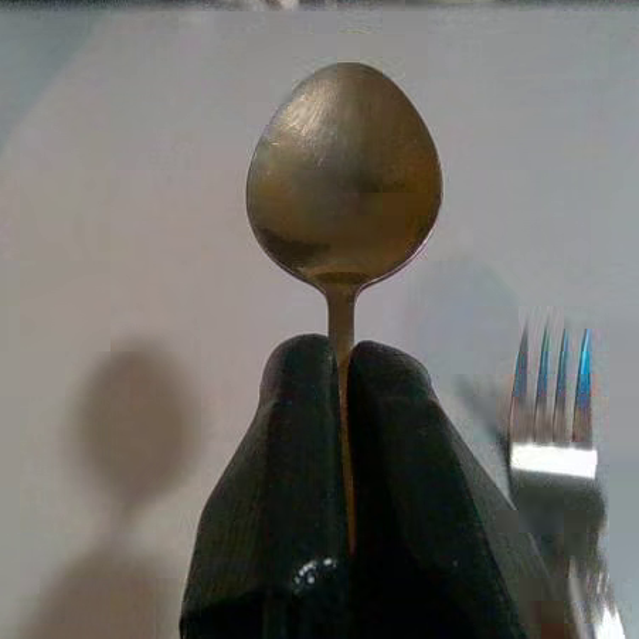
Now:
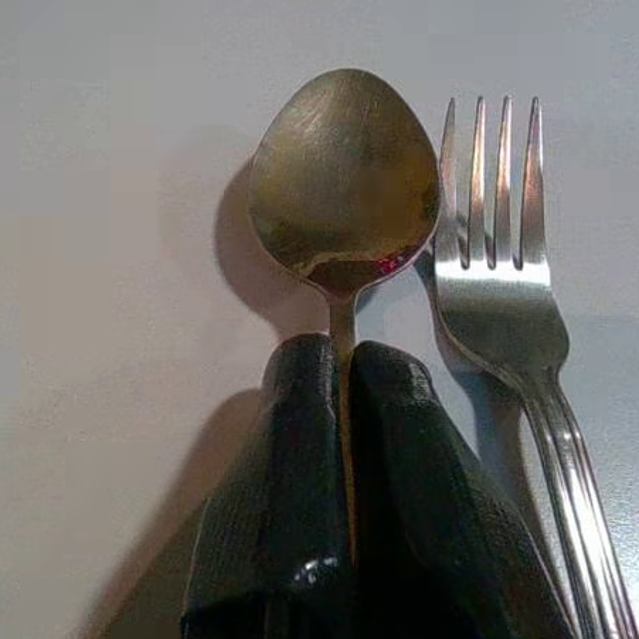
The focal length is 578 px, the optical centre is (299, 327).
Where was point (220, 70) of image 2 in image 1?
hidden
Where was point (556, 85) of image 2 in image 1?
[594, 301]
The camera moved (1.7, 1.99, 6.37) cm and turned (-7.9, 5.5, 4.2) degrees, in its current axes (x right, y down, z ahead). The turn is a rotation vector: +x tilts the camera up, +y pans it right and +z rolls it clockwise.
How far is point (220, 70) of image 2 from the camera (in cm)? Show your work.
In image 1: hidden, so can't triangulate
Estimated depth ~ 16.3 cm
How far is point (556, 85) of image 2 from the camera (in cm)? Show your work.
In image 1: (594, 301)
Lens distortion: small
Corrected for the turn = (594, 301) rotated by (7.9, -5.5, -4.2) degrees = (526, 204)
Disparity in y = 204 - 85 = 119 px
Pixels from centre = 204 - 327 = -123 px
Depth = (focal length * move down - pixels from centre * move ahead) / disparity = (578 * 1.99 - (-123) * 6.37) / 119 = (1150.22 - (-783.51)) / 119 = 1933.73 / 119 = 16.2 cm
